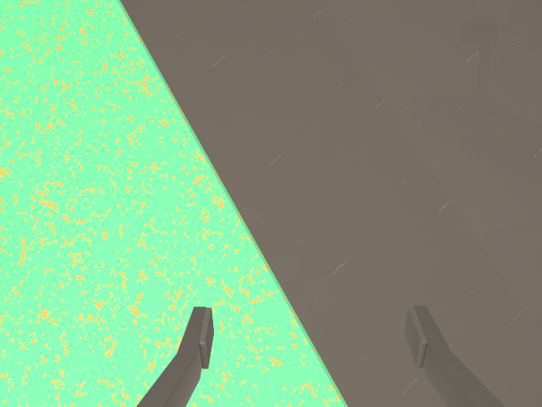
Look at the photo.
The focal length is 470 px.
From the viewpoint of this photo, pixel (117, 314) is 27 centimetres away.
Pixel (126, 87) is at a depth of 30 centimetres.
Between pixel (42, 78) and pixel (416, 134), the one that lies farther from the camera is pixel (416, 134).
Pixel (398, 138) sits 122 centimetres from the camera.
